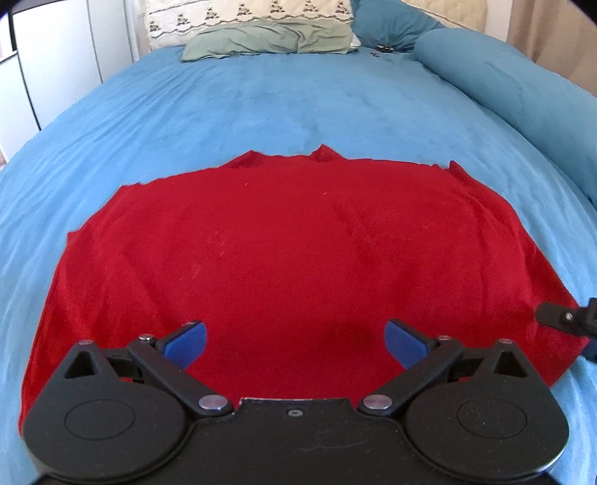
- Has point (215, 93) got more than 40in of space between it and the camera? Write 1 for yes and 0 for no.
- 0
- How far is point (66, 229) from where the picture was taken, in inches?
- about 8.7in
- How far from the camera would you say point (271, 71) is, in inches?
- about 22.7in
- Point (352, 378) or point (245, 196), which one's closer?
- point (352, 378)
- What's the depth to point (309, 54), in inches?
- about 29.7in
- What is the distance between the camera and point (245, 137), in inches?
- about 12.9in
